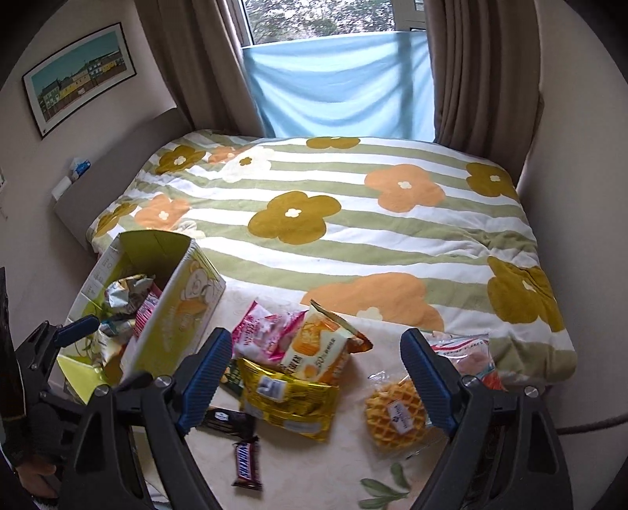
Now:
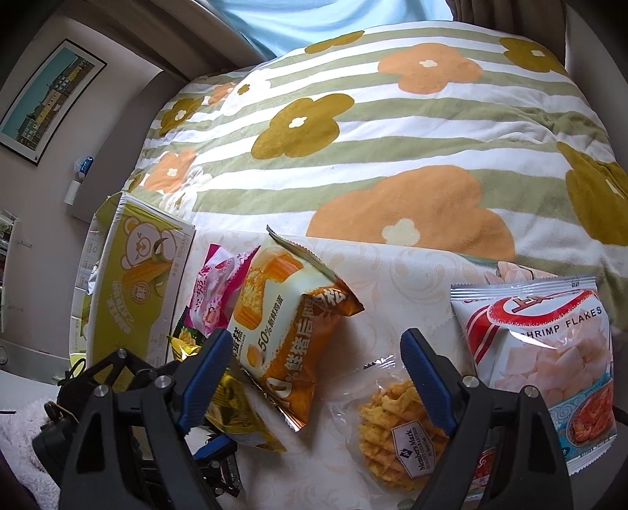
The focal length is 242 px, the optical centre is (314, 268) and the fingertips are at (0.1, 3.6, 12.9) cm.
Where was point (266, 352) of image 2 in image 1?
[321, 368]
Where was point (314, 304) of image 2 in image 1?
[352, 343]
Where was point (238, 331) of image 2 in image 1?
[297, 357]
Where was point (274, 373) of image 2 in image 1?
[325, 379]
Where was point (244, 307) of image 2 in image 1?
[304, 343]
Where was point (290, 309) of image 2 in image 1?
[340, 345]
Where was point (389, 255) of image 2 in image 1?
[377, 325]
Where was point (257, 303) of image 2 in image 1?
[315, 341]
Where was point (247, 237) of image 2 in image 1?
[280, 302]
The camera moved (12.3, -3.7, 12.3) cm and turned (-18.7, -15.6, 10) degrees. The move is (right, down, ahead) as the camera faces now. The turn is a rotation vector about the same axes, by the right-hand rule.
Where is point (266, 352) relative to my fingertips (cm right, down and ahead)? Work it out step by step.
Match in image 1: (321, 368)
Lens distortion: small
Without the rotation = (321, 368) rotated by (18.7, 15.6, -10) degrees = (397, 278)
Parallax in x = 397 - 266 = 131 px
Pixels from centre = 397 - 314 = 83 px
Depth = (focal length * move right - pixels from centre * move ahead) / parallax = (242 * 12.3 - 83 * 12.3) / 131 = (2976.6 - 1020.9) / 131 = 1955.7 / 131 = 14.9 cm
Right of the camera: about -3.1 cm
Down from the camera: about 5.6 cm
From the fingertips = (right, down, depth) - fingertips = (-3.1, 5.6, 14.9) - (0.1, 3.6, 12.9) = (-3.2, 2.0, 2.0) cm
Between the fingers? no
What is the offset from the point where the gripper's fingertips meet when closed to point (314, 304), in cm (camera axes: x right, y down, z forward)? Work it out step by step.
Match in image 1: (352, 343)
Lens distortion: small
Without the rotation = (352, 343) rotated by (18.7, 15.6, -10) degrees = (428, 251)
Parallax in x = 428 - 314 = 114 px
Pixels from centre = 428 - 314 = 114 px
Depth = (focal length * move right - pixels from centre * move ahead) / parallax = (242 * 12.3 - 114 * 12.3) / 114 = (2976.6 - 1402.2) / 114 = 1574.4 / 114 = 13.8 cm
Right of the camera = (x - centre x) * depth / focal length = (314 - 314) * 13.8 / 242 = 0.0 cm
Down from the camera = (y - centre y) * depth / focal length = (304 - 268) * 13.8 / 242 = 2.1 cm
From the fingertips = (right, down, depth) - fingertips = (0.0, 2.1, 13.8) - (0.1, 3.6, 12.9) = (-0.1, -1.5, 0.9) cm
Between the fingers? maybe
